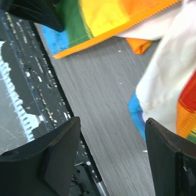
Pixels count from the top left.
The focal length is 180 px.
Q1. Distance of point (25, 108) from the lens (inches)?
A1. 15.1 in.

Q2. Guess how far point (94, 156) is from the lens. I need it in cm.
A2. 31.2 cm.

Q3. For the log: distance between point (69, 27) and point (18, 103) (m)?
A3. 0.211 m.

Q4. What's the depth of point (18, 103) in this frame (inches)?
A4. 15.5 in.

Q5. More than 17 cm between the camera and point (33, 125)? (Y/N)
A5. Y.

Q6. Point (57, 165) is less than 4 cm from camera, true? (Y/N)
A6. N.

